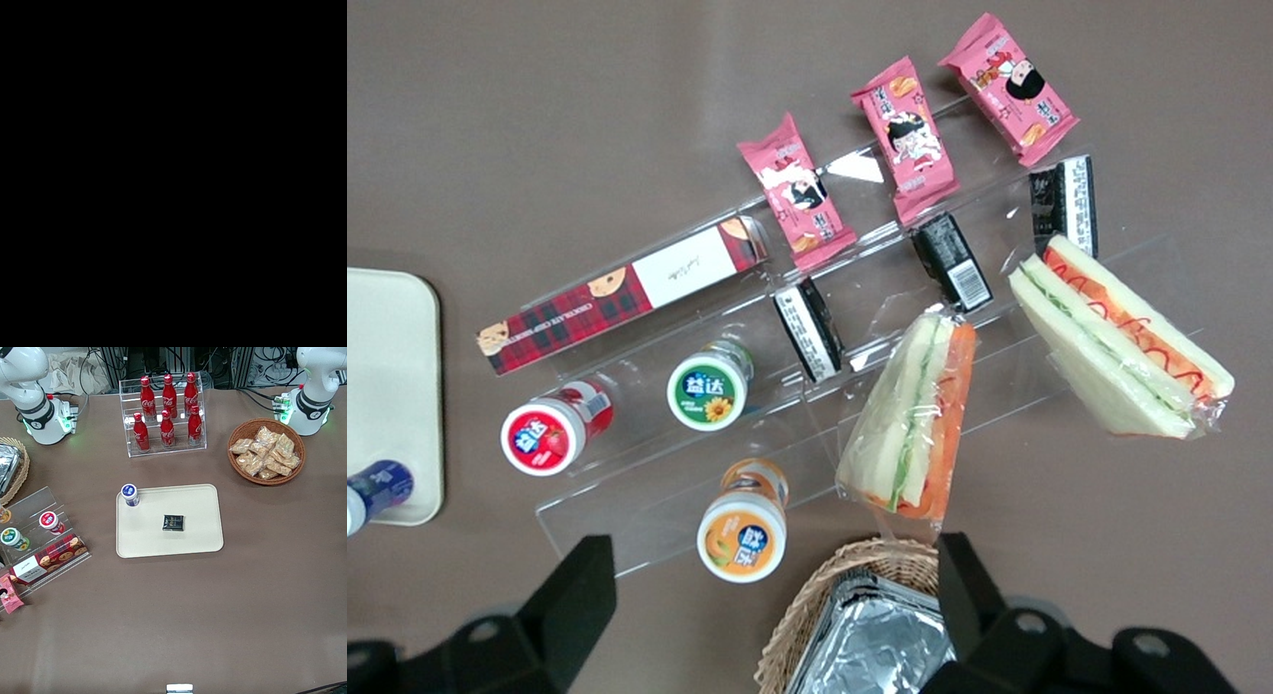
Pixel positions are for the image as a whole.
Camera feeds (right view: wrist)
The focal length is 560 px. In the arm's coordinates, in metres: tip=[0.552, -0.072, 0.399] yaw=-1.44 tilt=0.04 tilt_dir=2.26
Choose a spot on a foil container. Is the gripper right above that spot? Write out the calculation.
Foil container: at (875, 639)
Spot straight below the gripper: (815, 367)
Gap right in the image ≈ 0.049 m
Gap up in the image ≈ -0.281 m
Image right, in the arm's axes = (cos(yaw), sin(yaw)) = (cos(-1.44), sin(-1.44)) = (0.130, -0.991)
Image up, in the arm's axes = (-sin(yaw), cos(yaw)) = (0.991, 0.130)
Move = gap right · image right + gap up · image up = 0.049 · (0.130, -0.991) + (-0.281) · (0.991, 0.130) = (-0.272, -0.085) m
Goal = tip + move = (0.552, -0.072) + (-0.272, -0.085) = (0.280, -0.157) m
Length of the move = √((-0.272)² + (-0.085)²) = 0.285 m
Lined up (within 0.02 m)? 0.285 ≥ 0.02, so no
